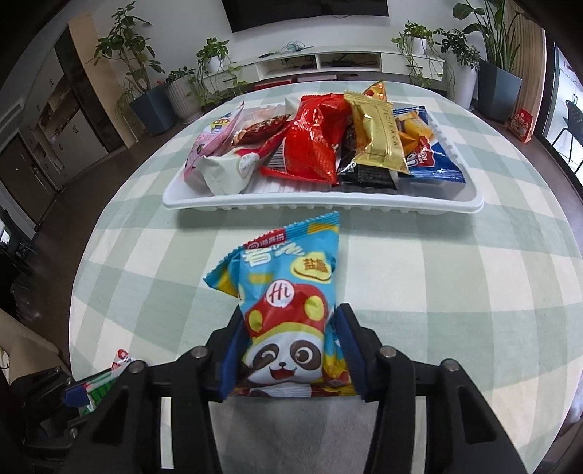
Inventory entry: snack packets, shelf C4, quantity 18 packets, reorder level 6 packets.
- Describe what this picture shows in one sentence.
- A black robotic gripper reaches around a colourful snack packet with a cartoon animal face on a checked table, with a white tray of other shiny packets behind it and potted plants in the background.
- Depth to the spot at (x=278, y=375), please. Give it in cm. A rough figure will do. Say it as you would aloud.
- Eight centimetres.
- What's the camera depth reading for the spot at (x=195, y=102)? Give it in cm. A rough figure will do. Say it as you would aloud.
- One hundred sixty-five centimetres.
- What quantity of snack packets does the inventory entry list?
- The entry lists a quantity of 18 packets.
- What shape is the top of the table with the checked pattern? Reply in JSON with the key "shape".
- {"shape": "round"}
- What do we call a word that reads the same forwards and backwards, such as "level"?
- It is called a palindrome.
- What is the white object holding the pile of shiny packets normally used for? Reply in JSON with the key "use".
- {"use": "holding or carrying items"}
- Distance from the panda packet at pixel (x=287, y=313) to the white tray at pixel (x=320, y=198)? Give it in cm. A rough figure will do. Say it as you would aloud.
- Eight centimetres.
